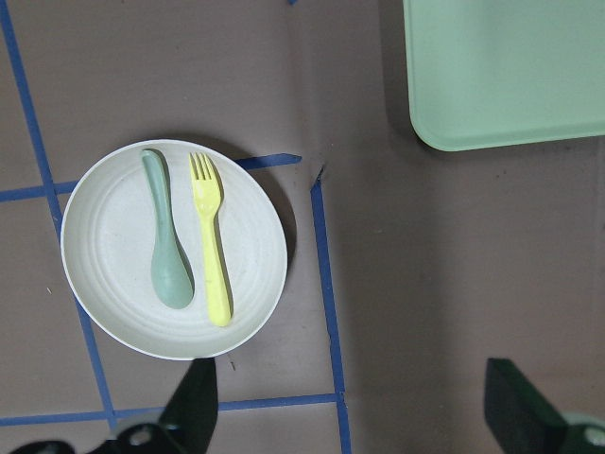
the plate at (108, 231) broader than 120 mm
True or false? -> true
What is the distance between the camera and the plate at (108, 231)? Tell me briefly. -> From the viewpoint of this photo, the plate at (108, 231) is 405 mm away.
